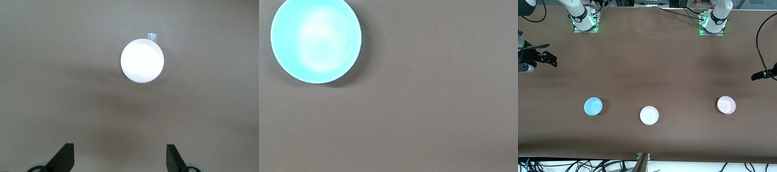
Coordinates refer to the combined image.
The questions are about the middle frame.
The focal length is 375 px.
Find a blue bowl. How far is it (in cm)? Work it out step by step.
Pixel: (317, 37)
Edge pixels: (271, 37), (362, 37)
Size in pixels = 362 − 271 = 91 px
Physical size ≈ 12.3 cm
Distance = focal length × physical size / size in pixels = 375 × 12.3 / 91 = 50.7 cm
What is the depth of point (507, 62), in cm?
53.6
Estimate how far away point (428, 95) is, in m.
0.544
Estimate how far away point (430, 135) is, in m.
0.553
